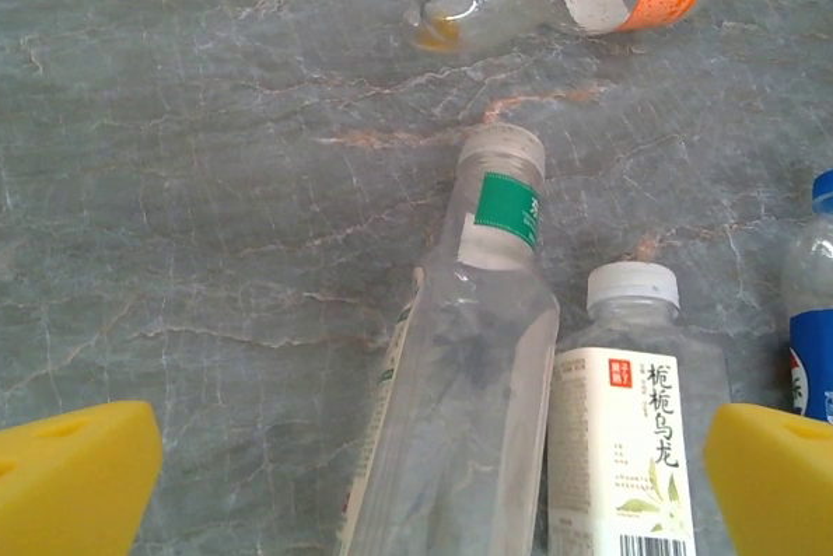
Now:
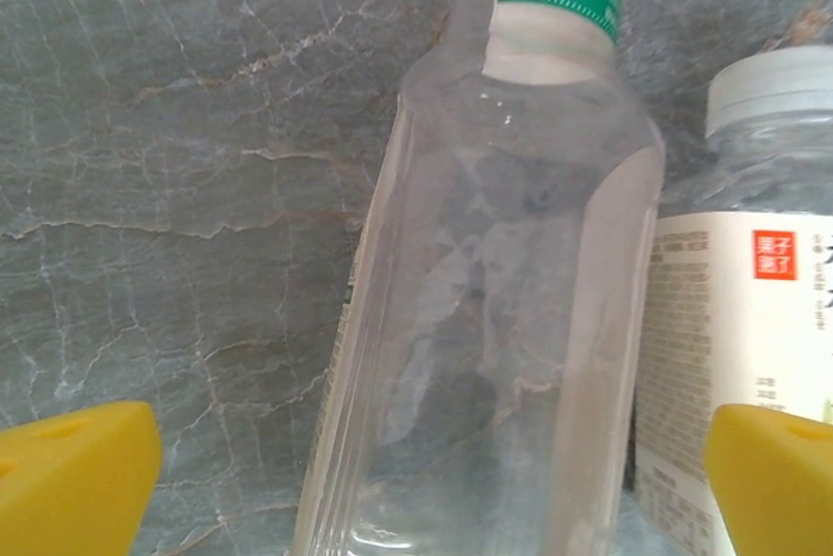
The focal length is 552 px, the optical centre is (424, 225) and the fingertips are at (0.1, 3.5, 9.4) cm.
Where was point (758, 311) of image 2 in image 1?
[612, 405]
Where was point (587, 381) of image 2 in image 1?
[515, 455]
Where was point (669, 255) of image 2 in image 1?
[565, 374]
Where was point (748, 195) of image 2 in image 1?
[607, 340]
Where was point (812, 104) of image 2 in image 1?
[639, 293]
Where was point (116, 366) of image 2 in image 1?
[202, 431]
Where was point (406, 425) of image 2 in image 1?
[409, 487]
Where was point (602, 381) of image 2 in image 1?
[524, 454]
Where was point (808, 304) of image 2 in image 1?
[639, 402]
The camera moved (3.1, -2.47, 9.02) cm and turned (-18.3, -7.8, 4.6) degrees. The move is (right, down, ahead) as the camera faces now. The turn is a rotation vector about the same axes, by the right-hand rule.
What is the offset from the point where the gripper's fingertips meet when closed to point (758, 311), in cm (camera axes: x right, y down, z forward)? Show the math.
In image 1: (612, 405)
Lens distortion: small
Without the rotation = (612, 405) rotated by (18.3, 7.8, -4.6) degrees = (697, 209)
Parallax in y = 209 − 311 = -102 px
Pixels from centre = 209 − 225 = -16 px
Depth = (focal length × move down − pixels from centre × move ahead) / parallax = (552 × (-2.47) − (-16) × 9.02) / (-102) = (-1363.44 − (-144.32)) / (-102) = -1219.12 / (-102) = 12.0 cm
Right of the camera = (x − centre x) × depth / focal length = (758 − 424) × 12.0 / 552 = 7.3 cm
Down from the camera = (y − centre y) × depth / focal length = (311 − 225) × 12.0 / 552 = 1.9 cm
Offset = (right, down, depth) − fingertips = (7.3, 1.9, 12.0) − (0.1, 3.5, 9.4) = (7.2, -1.6, 2.6) cm
Between the fingers? no
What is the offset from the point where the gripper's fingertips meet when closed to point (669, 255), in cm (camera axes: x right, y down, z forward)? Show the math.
In image 1: (565, 374)
Lens distortion: small
Without the rotation = (565, 374) rotated by (18.3, 7.8, -4.6) degrees = (648, 182)
Parallax in y = 182 − 255 = -73 px
Pixels from centre = 182 − 225 = -43 px
Depth = (focal length × move down − pixels from centre × move ahead) / parallax = (552 × (-2.47) − (-43) × 9.02) / (-73) = (-1363.44 − (-387.86)) / (-73) = -975.58 / (-73) = 13.4 cm
Right of the camera = (x − centre x) × depth / focal length = (669 − 424) × 13.4 / 552 = 5.9 cm
Down from the camera = (y − centre y) × depth / focal length = (255 − 225) × 13.4 / 552 = 0.7 cm
Offset = (right, down, depth) − fingertips = (5.9, 0.7, 13.4) − (0.1, 3.5, 9.4) = (5.8, -2.8, 4.0) cm
Between the fingers? no
